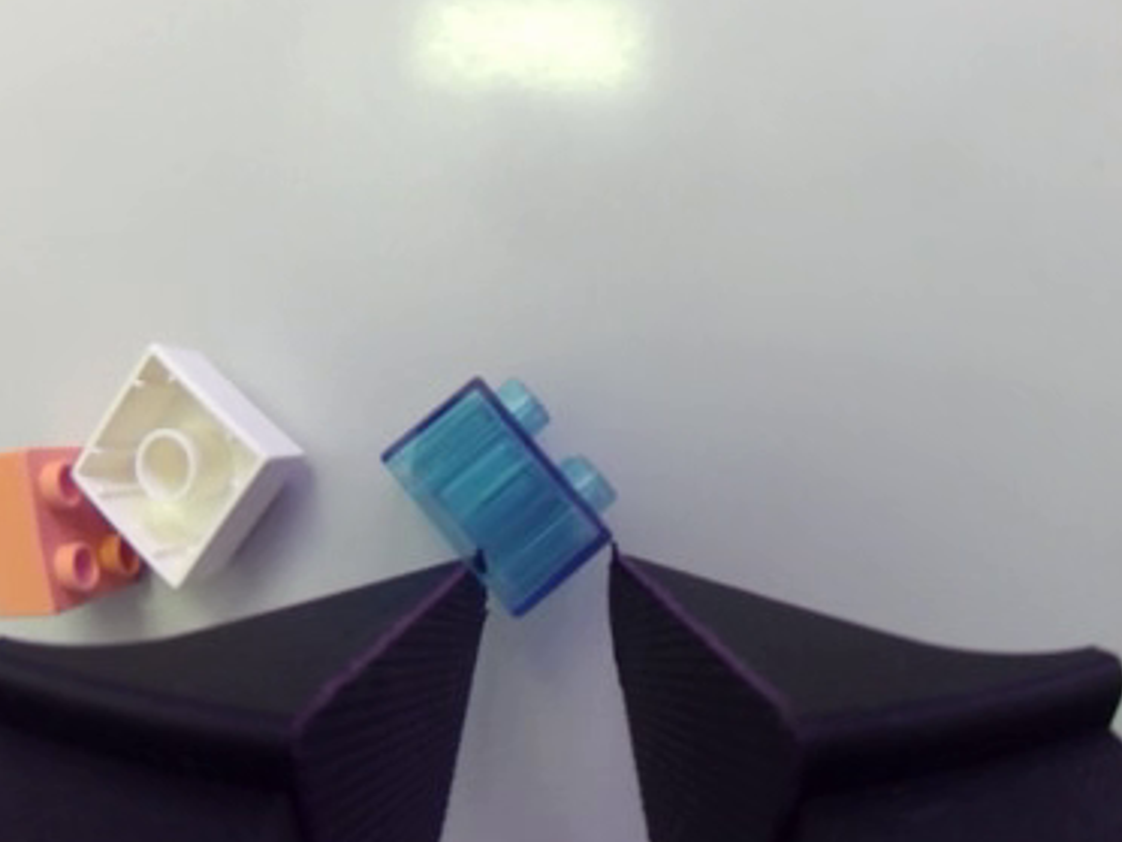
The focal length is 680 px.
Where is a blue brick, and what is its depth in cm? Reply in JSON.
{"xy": [499, 490], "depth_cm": 9.7}
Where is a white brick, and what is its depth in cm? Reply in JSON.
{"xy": [182, 463], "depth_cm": 11.1}
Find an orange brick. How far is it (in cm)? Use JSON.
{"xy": [37, 526], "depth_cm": 9.8}
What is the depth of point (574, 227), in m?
0.132
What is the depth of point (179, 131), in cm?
13.4
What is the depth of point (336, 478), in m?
0.129
